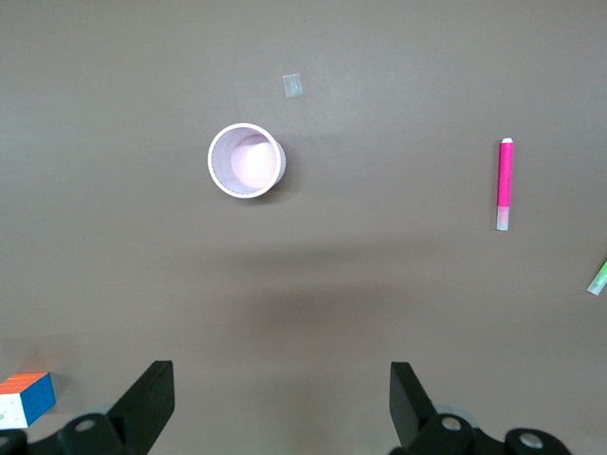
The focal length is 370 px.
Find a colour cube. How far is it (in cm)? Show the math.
Pixel: (24, 398)
Endpoints: (27, 373), (27, 427)
Span in pixels = 427 - 373 = 54 px
Physical span ~ 8.6 cm
Distance = focal length * physical span / span in pixels = 370 * 8.6 / 54 = 58.9 cm
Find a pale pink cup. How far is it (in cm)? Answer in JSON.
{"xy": [247, 160], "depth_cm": 53.8}
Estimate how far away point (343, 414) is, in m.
0.611
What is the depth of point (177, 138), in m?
0.541
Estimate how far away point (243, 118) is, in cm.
53.1
